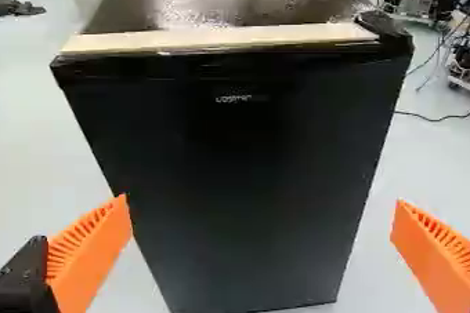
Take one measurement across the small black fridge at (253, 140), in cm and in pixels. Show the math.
Actual size: about 46.8 cm
Edge pixels: (89, 143), (384, 138)
Apparent size = sqrt((384 - 89)^2 + (143 - 138)^2) = 295 px
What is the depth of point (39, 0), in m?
2.956
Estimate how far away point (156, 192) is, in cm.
58.4
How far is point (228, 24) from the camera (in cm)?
50.9
